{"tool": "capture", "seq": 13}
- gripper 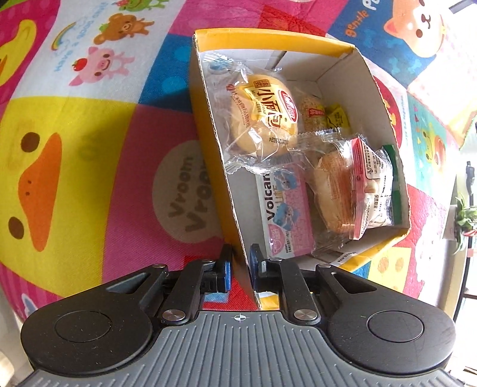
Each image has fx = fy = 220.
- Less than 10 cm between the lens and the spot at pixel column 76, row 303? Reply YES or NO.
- YES.
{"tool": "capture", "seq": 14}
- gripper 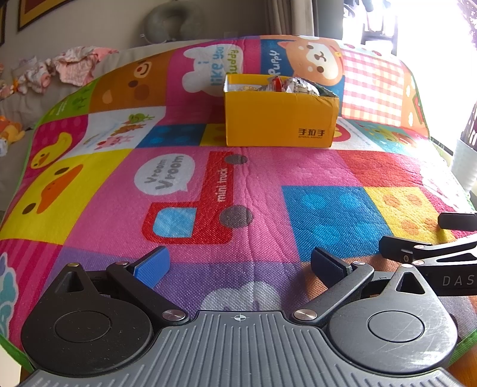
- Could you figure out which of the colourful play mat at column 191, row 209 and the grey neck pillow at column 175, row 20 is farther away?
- My answer is the grey neck pillow.
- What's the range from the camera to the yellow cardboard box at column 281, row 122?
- It's 28.9 cm away.
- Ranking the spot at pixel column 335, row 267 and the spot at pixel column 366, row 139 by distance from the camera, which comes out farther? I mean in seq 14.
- Farther: the spot at pixel column 366, row 139
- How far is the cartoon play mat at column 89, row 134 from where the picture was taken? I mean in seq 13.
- Looks like 16.9 cm.
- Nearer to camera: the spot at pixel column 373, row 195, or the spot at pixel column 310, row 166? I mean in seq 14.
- The spot at pixel column 373, row 195.
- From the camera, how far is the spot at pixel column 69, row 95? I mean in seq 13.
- 16.4 cm or so.
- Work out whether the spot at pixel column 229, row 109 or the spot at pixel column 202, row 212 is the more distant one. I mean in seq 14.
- That would be the spot at pixel column 229, row 109.
